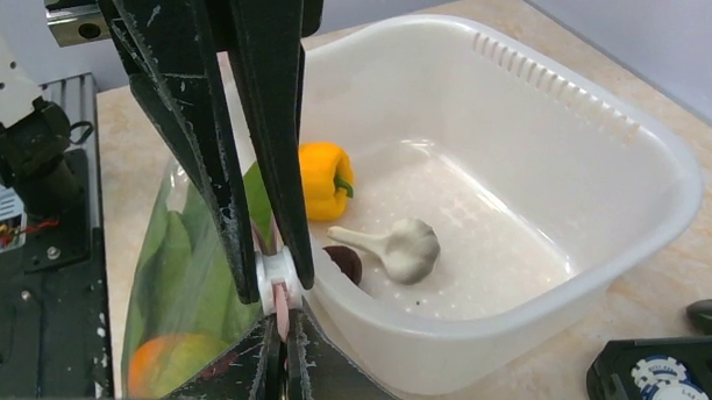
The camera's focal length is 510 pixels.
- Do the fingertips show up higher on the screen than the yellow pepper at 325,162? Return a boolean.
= false
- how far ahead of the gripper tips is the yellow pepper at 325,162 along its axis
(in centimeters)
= 29.7
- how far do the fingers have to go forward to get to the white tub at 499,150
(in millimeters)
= 316
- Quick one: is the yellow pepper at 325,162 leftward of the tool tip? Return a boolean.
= false
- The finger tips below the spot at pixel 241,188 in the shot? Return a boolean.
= true
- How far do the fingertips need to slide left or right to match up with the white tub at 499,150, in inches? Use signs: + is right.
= +8.2
